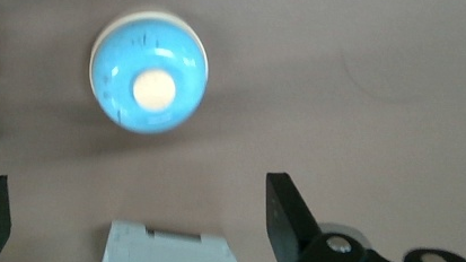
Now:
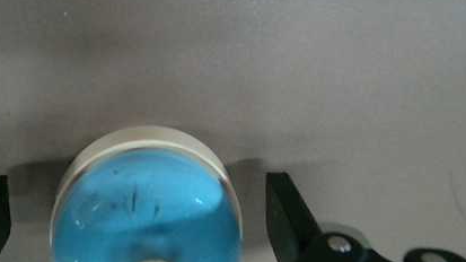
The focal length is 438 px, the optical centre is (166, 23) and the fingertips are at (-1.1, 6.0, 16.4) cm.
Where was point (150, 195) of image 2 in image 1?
[154, 37]
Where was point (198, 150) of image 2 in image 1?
[181, 22]
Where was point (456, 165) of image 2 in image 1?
[347, 40]
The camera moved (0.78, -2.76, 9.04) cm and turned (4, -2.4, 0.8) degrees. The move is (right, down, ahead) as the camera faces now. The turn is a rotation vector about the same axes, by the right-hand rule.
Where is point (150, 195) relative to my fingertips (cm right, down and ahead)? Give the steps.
In image 1: (154, 37)
Lens distortion: small
Corrected for the turn = (154, 37) rotated by (-4, 2.4, -0.8) degrees = (173, 68)
Parallax in y = 68 - 195 = -127 px
Pixels from centre = 68 - 23 = 45 px
Depth = (focal length × move down - pixels from centre × move ahead) / parallax = (438 × (-2.76) - 45 × 9.04) / (-127) = (-1208.88 - 406.8) / (-127) = -1615.68 / (-127) = 12.7 cm
Right of the camera = (x - centre x) × depth / focal length = (150 - 166) × 12.7 / 438 = -0.5 cm
Down from the camera = (y - centre y) × depth / focal length = (195 - 23) × 12.7 / 438 = 5.0 cm
Offset = (right, down, depth) - fingertips = (-0.5, 5.0, 12.7) - (-1.1, 6.0, 16.4) = (0.6, -1.0, -3.7) cm
Between the fingers? maybe
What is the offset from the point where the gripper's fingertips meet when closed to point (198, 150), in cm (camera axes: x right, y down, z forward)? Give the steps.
In image 1: (181, 22)
Lens distortion: small
Corrected for the turn = (181, 22) rotated by (-4, 2.4, -0.8) degrees = (200, 52)
Parallax in y = 52 - 150 = -98 px
Pixels from centre = 52 - 23 = 29 px
Depth = (focal length × move down - pixels from centre × move ahead) / parallax = (438 × (-2.76) - 29 × 9.04) / (-98) = (-1208.88 - 262.16) / (-98) = -1471.04 / (-98) = 15.0 cm
Right of the camera = (x - centre x) × depth / focal length = (198 - 166) × 15.0 / 438 = 1.1 cm
Down from the camera = (y - centre y) × depth / focal length = (150 - 23) × 15.0 / 438 = 4.3 cm
Offset = (right, down, depth) - fingertips = (1.1, 4.3, 15.0) - (-1.1, 6.0, 16.4) = (2.2, -1.7, -1.4) cm
Between the fingers? maybe
